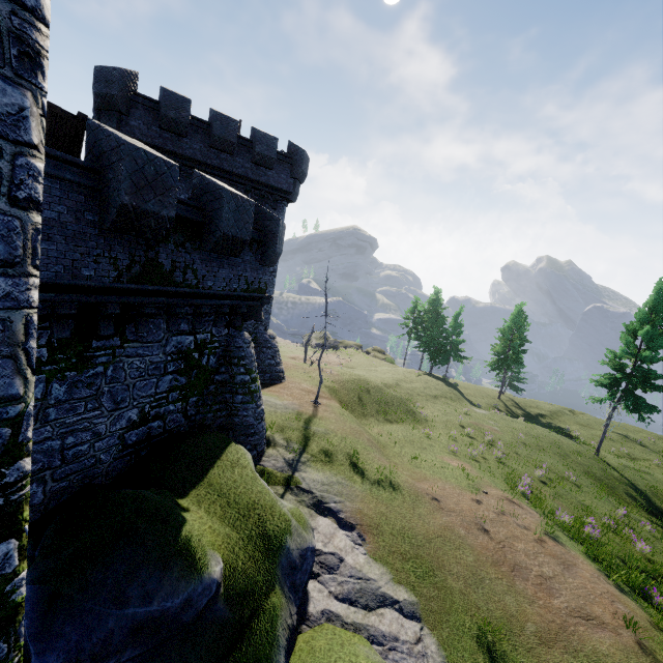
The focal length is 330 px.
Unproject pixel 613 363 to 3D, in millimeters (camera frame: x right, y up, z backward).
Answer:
(24270, -2716, -28500)

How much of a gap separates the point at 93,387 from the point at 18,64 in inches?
317

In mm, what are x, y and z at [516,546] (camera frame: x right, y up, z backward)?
(6620, -7695, -11867)

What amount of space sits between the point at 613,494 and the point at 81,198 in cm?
3245

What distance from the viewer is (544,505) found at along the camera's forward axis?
1747cm

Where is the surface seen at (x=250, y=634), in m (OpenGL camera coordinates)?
(-1.79, -6.65, -7.28)

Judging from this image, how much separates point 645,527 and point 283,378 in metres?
23.8

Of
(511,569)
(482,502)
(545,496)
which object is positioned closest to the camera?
(511,569)

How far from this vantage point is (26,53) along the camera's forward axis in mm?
2395

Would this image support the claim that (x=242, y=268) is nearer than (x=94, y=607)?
No

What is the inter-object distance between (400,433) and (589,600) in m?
12.7

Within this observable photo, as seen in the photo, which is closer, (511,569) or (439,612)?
(439,612)

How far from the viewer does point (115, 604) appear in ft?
22.1

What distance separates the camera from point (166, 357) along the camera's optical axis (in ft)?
34.2

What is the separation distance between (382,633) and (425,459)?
1065cm

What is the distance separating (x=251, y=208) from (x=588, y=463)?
3160 cm

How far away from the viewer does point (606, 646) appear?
8609mm

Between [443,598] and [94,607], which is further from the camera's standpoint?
[443,598]

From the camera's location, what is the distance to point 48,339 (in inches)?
292

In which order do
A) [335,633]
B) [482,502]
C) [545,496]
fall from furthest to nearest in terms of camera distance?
[545,496] → [482,502] → [335,633]

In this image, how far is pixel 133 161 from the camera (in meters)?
7.06

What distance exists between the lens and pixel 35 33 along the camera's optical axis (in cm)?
243

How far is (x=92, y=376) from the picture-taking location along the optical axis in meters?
8.48
